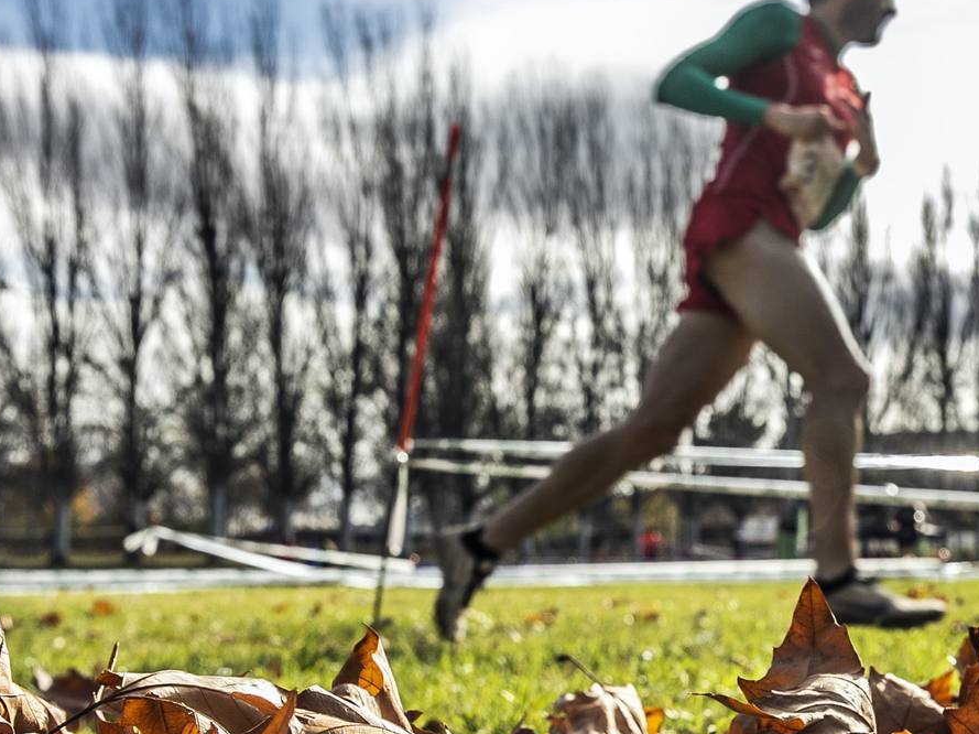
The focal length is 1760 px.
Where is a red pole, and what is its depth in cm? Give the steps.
Position in the image: (430, 295)
Endpoints: (402, 456), (457, 122)
Apparent size = √((457 − 402)² + (456 − 122)²) = 338 px
True size ≈ 94.5 cm
Depth = focal length × true size / apparent size = 1760 × 94.5 / 338 = 492.1 cm
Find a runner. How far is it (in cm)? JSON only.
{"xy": [750, 281], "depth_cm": 380.0}
